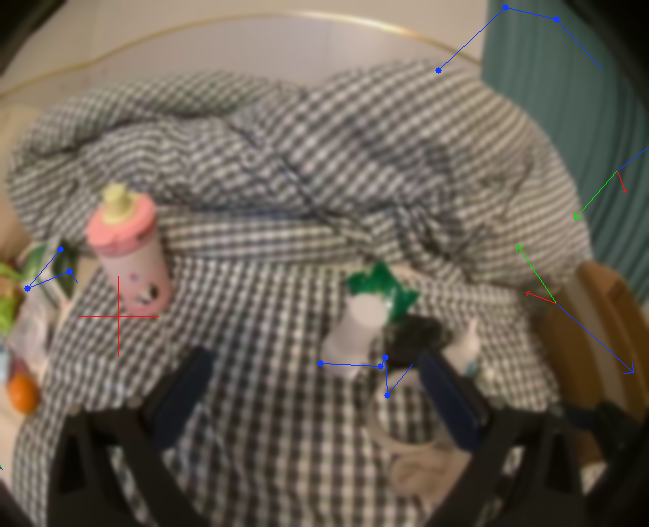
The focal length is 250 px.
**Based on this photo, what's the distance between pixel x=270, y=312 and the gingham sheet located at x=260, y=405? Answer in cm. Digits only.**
11.1

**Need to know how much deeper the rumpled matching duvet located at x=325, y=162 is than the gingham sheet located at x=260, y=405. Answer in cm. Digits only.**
4.9

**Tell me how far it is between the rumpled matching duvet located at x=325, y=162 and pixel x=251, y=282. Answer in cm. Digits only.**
17.4

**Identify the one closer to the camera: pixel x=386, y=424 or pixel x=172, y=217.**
pixel x=386, y=424

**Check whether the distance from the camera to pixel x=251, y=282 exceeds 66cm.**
No.

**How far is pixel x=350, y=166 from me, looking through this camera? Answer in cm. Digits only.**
26.5

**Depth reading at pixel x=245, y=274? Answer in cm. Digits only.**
32.5

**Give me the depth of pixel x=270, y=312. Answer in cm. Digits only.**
28.5

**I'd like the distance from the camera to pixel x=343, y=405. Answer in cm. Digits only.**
21.3

